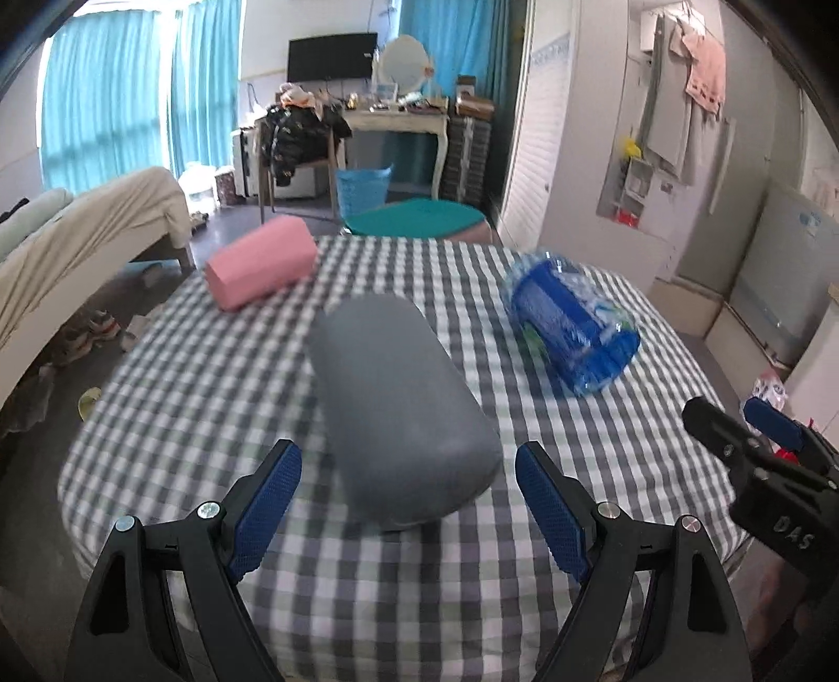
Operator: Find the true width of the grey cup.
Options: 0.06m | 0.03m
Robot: 0.06m
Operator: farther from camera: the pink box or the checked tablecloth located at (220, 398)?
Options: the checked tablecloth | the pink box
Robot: the pink box
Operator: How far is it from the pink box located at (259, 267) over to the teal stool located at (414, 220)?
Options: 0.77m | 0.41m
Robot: 0.41m
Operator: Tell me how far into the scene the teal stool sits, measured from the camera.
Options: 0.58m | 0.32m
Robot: 0.58m
